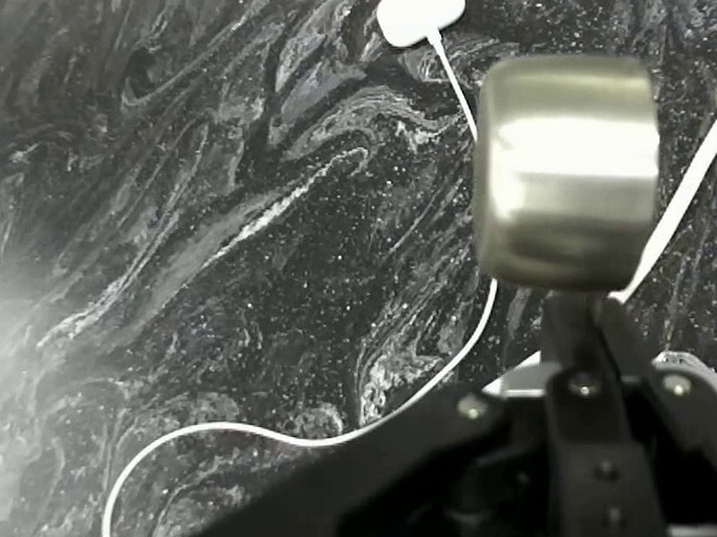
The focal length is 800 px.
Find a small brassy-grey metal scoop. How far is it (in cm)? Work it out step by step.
Position in the image: (568, 174)
Edge pixels: (561, 289), (571, 55)
Size in pixels = sqrt((571 - 561)**2 + (289 - 55)**2) = 234 px
Real size ~ 4.1 cm
Distance from the camera = focal length * real size / size in pixels = 800 * 4.1 / 234 = 14.0 cm
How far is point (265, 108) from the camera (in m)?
0.57
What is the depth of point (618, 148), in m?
0.13
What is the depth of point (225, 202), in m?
0.54
